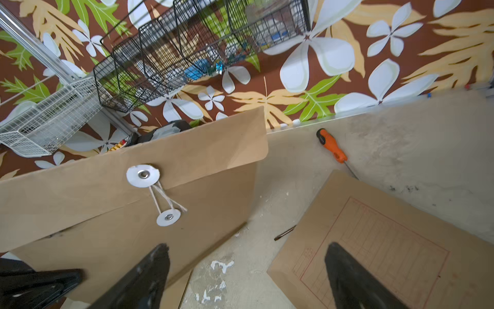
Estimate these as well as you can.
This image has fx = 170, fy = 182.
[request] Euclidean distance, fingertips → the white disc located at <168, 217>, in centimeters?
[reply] Around 15.0 cm to the white disc located at <168, 217>.
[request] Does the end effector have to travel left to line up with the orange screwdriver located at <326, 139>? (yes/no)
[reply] No
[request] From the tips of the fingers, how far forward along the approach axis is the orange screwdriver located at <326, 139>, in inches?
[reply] Still 13.7 in.
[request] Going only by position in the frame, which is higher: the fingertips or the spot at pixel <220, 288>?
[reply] The fingertips are higher in the frame.
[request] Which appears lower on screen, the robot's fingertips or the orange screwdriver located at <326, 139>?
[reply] The robot's fingertips are lower in the camera image.
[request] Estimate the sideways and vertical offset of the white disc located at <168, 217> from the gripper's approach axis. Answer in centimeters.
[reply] In gripper coordinates, pointing the fingers straight at the white disc located at <168, 217> calls for a shift of 9.5 cm left and 7.0 cm down.
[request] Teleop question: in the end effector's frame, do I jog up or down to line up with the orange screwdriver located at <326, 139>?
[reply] For pointing at the orange screwdriver located at <326, 139>, the required vertical shift in the gripper frame is down.
